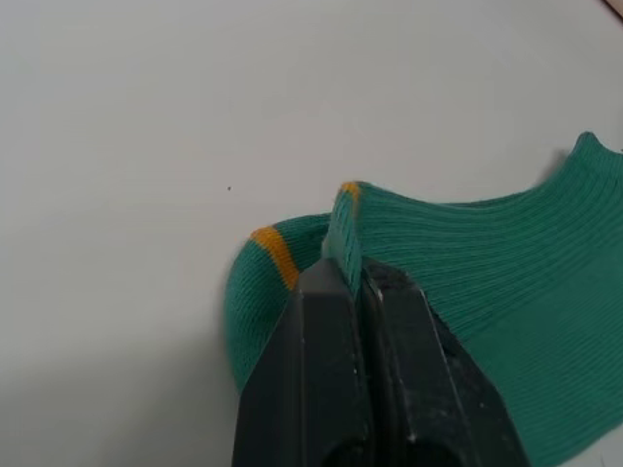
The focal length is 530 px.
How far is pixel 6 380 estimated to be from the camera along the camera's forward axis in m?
0.102

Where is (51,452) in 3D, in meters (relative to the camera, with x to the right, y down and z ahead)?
(-0.048, 0.040, 0.098)

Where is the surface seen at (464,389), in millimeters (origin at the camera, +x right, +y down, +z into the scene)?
(18, 19, 65)

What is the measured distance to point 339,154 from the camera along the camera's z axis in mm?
173

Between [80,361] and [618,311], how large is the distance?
0.152 metres

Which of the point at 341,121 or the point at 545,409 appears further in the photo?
the point at 341,121

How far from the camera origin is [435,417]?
6.0cm

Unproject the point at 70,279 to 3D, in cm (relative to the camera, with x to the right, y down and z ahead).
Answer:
(-5.3, 1.0, 11.7)

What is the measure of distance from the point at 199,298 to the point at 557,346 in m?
0.097

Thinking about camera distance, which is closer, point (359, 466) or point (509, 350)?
point (359, 466)

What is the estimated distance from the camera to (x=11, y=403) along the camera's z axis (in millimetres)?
100

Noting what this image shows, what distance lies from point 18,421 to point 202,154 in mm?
82

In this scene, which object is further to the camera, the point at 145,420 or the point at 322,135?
the point at 322,135

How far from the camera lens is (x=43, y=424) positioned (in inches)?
3.92

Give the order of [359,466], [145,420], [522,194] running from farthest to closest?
[522,194]
[145,420]
[359,466]

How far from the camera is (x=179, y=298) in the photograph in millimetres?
123

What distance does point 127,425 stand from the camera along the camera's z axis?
4.11 inches

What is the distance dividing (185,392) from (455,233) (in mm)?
85

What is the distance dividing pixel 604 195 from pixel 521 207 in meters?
0.043

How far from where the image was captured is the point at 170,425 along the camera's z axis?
0.107m

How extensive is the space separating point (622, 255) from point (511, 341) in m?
0.069

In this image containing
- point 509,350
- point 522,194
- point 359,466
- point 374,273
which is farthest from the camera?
point 522,194

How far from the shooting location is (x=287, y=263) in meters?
0.131
